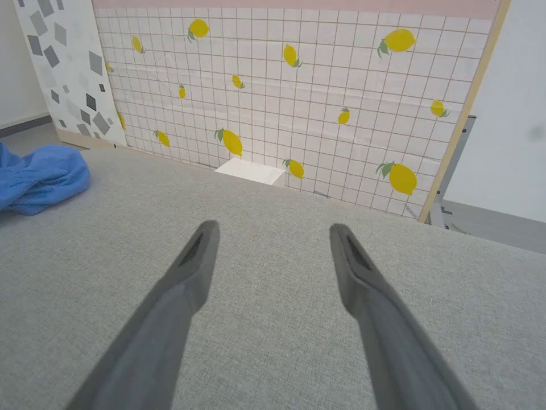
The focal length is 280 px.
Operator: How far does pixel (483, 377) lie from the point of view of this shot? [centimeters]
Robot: around 20.9 cm
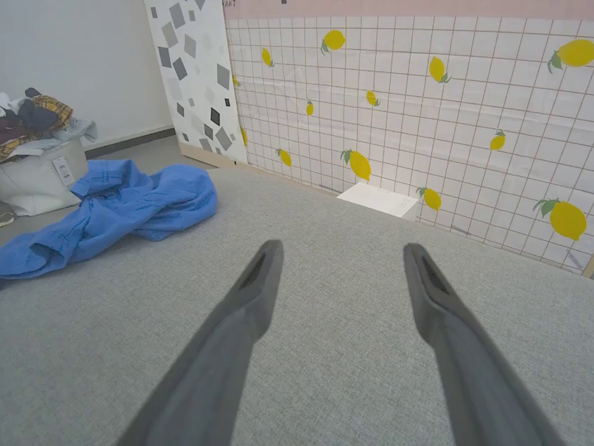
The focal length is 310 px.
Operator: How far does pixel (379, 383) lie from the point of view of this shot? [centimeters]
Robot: around 21.8 cm
